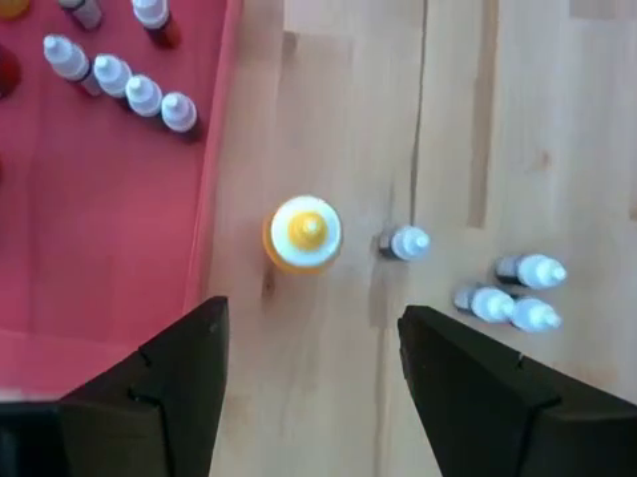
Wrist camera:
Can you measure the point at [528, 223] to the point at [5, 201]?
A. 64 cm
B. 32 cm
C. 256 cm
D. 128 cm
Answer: B
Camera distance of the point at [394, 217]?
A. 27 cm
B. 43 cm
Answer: A
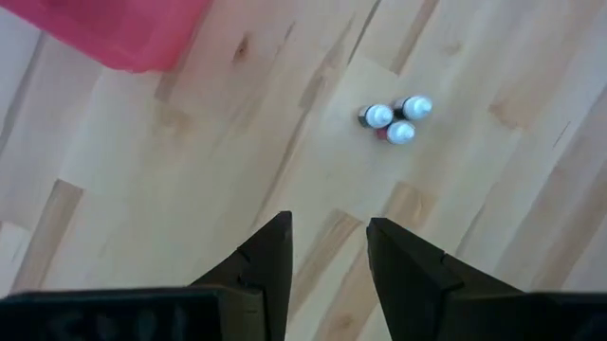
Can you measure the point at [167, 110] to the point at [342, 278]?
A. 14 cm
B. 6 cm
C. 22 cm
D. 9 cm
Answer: C
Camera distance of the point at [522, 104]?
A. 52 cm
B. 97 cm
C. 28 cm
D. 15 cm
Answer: C
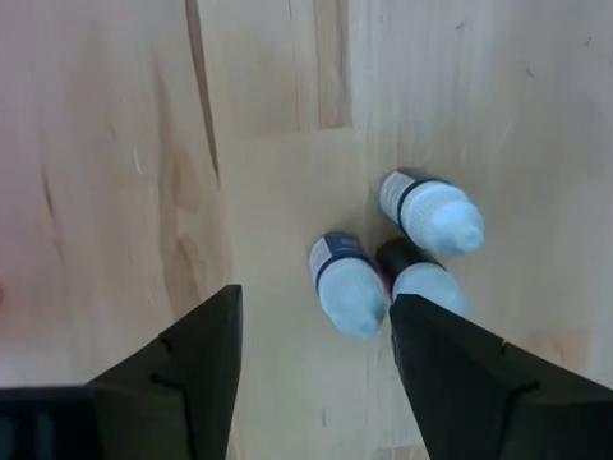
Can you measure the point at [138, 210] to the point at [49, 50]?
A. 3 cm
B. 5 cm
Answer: B
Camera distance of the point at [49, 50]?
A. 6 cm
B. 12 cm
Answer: B
